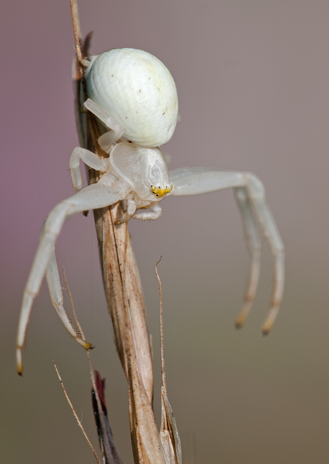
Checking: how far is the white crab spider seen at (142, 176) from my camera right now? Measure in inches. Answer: 1.6 inches
